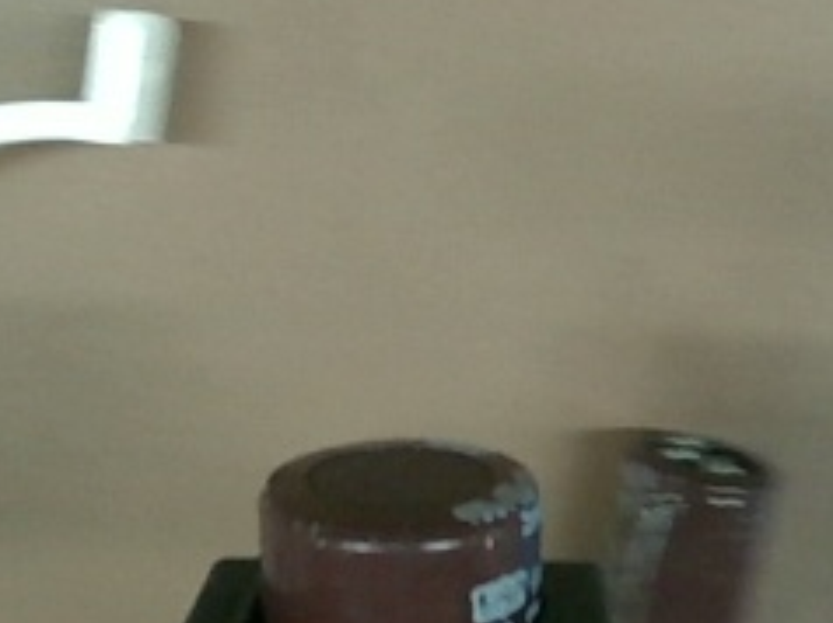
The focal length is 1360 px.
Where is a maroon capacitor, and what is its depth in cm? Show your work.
Pixel: (691, 491)
Edge pixels: (612, 556), (754, 576)
Apparent size = √((754 - 612)² + (576 - 556)²) = 143 px
True size ≈ 2.8 cm
Depth = focal length · true size / apparent size = 1360 · 2.8 / 143 = 26.6 cm
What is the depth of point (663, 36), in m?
0.28
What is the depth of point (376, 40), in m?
0.28
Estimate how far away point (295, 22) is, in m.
0.28
